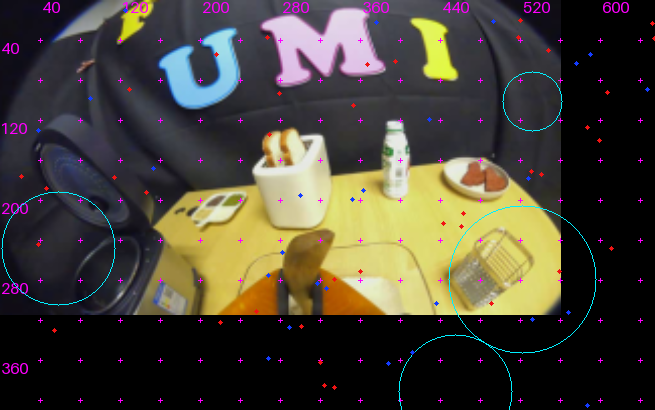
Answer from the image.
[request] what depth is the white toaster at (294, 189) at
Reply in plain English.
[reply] About 371 mm from the camera.
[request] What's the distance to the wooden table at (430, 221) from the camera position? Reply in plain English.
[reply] About 314 mm from the camera.
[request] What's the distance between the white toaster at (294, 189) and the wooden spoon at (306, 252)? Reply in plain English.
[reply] I get 274 mm.
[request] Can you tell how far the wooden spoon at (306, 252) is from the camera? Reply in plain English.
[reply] Roughly 97 mm.
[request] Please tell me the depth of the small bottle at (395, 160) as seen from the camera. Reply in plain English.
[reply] The camera is 393 mm from the small bottle at (395, 160).
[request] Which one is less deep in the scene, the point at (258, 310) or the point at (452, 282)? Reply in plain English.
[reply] Should be the point at (258, 310).
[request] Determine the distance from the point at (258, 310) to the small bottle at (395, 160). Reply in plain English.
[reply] The distance is about 425 mm.
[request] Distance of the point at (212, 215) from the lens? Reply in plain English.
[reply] Somewhere near 507 mm.
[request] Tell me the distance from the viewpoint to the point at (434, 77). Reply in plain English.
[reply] It's 511 mm away.
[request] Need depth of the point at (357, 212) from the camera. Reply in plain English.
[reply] Close to 423 mm.
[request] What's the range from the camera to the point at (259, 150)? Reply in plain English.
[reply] Maybe 704 mm.
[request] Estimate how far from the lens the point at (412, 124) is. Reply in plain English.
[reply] I'd estimate 593 mm.
